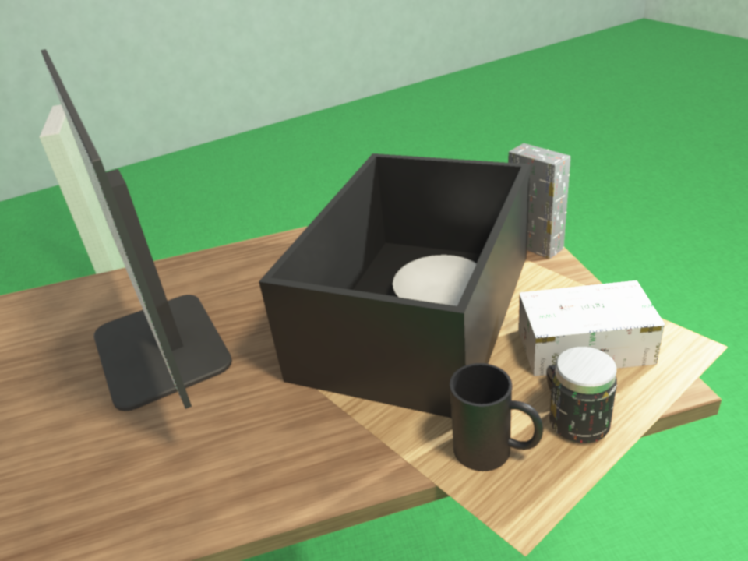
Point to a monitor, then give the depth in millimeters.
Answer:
(132, 333), 1011 millimeters

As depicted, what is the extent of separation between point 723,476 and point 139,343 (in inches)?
52.86

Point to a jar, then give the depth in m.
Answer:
(583,394), 0.715 m

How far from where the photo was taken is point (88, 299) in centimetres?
112.0

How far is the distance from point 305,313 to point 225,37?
298.3 centimetres

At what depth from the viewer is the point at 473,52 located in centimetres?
417.1

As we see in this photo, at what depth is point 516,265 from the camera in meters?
1.002

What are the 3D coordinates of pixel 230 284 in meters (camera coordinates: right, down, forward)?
(-0.246, 0.007, 1.113)

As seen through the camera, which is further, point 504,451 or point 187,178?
point 187,178

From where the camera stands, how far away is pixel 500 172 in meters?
1.005

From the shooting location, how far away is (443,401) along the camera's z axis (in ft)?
2.626

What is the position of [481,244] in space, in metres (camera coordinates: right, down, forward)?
(0.180, -0.061, 1.093)

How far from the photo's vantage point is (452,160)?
1.028 metres

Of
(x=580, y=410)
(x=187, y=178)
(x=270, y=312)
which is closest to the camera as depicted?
(x=580, y=410)

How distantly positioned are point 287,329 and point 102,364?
320 mm

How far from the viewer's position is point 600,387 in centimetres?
70.7

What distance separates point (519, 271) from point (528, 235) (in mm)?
86

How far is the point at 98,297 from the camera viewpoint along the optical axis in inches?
44.21

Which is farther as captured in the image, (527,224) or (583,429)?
(527,224)
